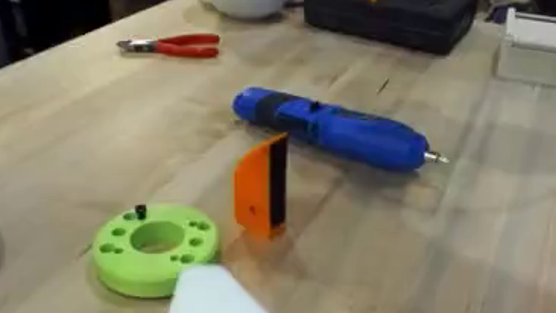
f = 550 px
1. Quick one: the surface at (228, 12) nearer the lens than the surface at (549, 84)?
no
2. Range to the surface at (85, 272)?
approx. 403 mm
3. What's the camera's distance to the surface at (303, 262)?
approx. 414 mm
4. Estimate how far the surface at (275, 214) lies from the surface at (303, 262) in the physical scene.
approx. 42 mm
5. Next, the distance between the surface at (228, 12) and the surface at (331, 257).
approx. 550 mm
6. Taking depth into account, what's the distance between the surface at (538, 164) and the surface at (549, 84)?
approx. 217 mm
